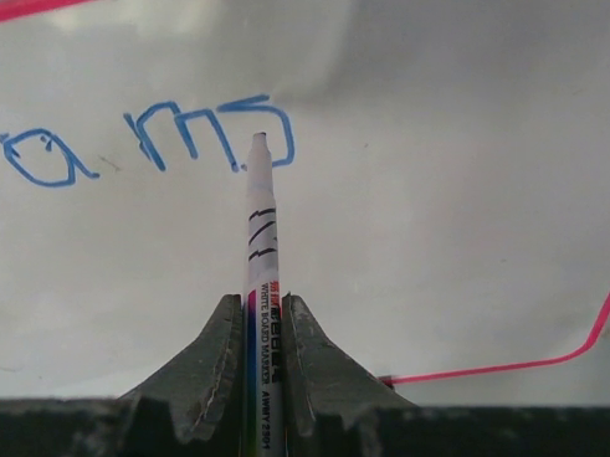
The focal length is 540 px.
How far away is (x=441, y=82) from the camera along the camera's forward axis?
19.9 centimetres

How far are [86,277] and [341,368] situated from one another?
0.693ft

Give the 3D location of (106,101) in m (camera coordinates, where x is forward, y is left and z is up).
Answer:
(0.192, 0.073, 0.047)

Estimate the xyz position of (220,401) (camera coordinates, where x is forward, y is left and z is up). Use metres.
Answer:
(0.076, 0.012, -0.025)

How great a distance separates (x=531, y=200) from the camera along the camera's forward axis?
0.249m

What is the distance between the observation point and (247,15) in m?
0.173

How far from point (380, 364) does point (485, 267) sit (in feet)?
0.354

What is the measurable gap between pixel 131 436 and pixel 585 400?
0.427m

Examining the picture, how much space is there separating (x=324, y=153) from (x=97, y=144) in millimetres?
91

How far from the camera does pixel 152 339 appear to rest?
314mm

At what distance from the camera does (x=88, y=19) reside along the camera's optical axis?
169mm

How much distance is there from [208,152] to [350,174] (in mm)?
61

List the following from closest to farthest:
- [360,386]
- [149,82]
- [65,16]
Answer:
[360,386] < [65,16] < [149,82]

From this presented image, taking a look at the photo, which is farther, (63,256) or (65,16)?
(63,256)

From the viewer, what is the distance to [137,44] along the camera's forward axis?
17.7 cm

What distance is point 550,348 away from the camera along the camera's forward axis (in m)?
0.350

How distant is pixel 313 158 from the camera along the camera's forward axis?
22.0 cm

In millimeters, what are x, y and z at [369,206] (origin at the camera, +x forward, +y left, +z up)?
(244, -28, 10)

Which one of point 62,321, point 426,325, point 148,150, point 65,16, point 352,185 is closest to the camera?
point 65,16

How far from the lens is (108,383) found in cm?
35.1

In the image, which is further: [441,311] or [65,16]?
[441,311]

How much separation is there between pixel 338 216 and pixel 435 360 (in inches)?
6.17

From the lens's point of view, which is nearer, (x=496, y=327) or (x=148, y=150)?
(x=148, y=150)
